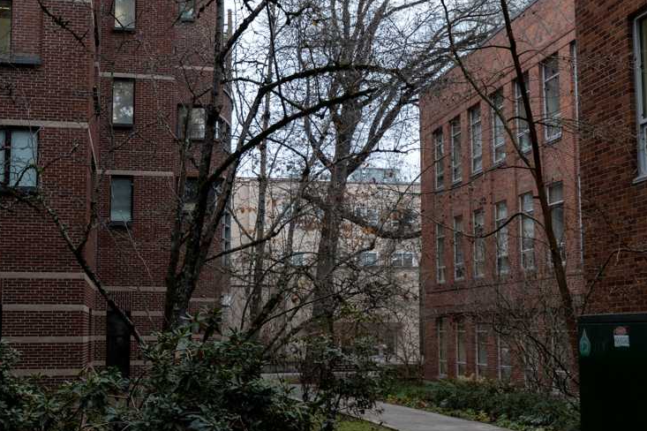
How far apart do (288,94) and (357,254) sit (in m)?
3.13

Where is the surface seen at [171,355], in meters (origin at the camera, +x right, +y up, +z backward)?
(-1.85, -1.71, -10.74)

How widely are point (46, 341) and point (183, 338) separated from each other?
27.5 feet

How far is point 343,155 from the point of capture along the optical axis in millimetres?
17201

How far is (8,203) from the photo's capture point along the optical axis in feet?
59.3

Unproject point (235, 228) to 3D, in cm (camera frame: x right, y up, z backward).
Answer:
(-547, -79, -5476)

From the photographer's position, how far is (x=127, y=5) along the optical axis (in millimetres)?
27139

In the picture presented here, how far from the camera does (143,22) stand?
1052 inches

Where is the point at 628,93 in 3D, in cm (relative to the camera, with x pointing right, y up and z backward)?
(375, 151, -1106)

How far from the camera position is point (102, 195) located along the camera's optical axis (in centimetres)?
2526

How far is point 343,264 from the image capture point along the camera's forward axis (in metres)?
16.3

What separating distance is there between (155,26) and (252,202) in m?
18.4

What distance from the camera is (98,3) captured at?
22.6 meters

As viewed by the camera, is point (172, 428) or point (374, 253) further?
point (374, 253)

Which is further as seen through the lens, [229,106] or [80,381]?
[229,106]

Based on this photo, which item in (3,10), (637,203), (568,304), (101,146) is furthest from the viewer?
(101,146)

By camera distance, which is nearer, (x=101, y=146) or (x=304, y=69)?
(x=304, y=69)

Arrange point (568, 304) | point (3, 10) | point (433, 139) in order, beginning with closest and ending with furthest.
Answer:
point (568, 304)
point (3, 10)
point (433, 139)

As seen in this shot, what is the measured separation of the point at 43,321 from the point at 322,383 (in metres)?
7.35

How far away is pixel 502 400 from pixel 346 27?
9213mm

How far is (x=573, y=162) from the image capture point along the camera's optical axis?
72.7 ft

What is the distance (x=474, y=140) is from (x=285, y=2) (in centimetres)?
1160

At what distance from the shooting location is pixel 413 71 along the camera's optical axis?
47.3ft
